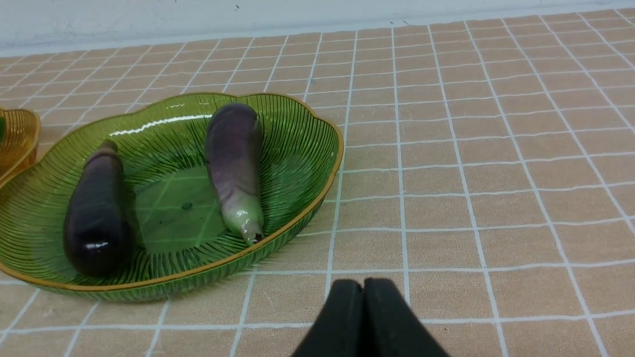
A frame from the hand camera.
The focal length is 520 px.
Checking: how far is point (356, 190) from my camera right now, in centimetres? About 36.7 cm.
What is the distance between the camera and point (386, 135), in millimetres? About 423 mm.
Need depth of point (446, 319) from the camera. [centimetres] About 27.2 cm.
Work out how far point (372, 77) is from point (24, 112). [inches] About 12.5 in.
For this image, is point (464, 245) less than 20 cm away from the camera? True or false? False.
